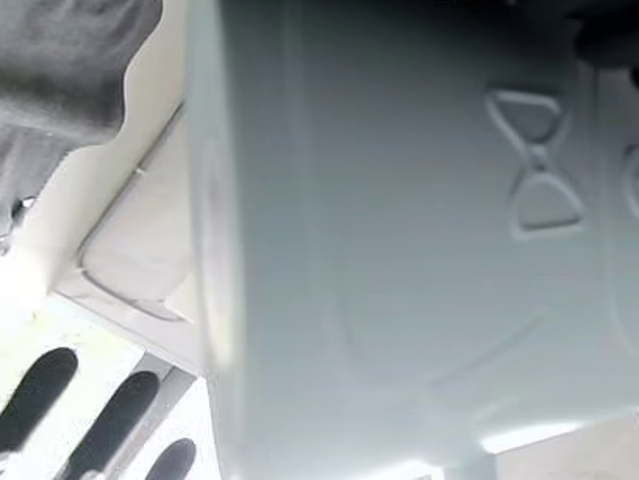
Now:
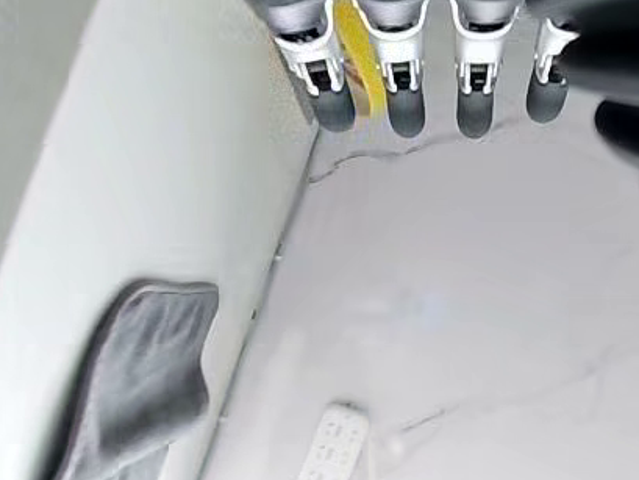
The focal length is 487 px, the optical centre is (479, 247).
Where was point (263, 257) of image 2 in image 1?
hidden
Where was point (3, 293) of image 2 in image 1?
out of view
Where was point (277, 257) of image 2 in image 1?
hidden
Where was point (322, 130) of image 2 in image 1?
out of view
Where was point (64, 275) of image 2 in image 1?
out of view
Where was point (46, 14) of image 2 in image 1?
out of view
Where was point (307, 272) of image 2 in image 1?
hidden
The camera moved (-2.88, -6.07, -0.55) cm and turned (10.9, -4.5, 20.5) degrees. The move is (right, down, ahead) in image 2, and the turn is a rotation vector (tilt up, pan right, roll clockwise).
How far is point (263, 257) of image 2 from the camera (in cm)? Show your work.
In image 1: hidden, so can't triangulate
Estimated depth ≈ 59.7 cm
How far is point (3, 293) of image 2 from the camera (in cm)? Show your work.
In image 1: out of view, so can't triangulate
Estimated depth ≈ 18.1 cm
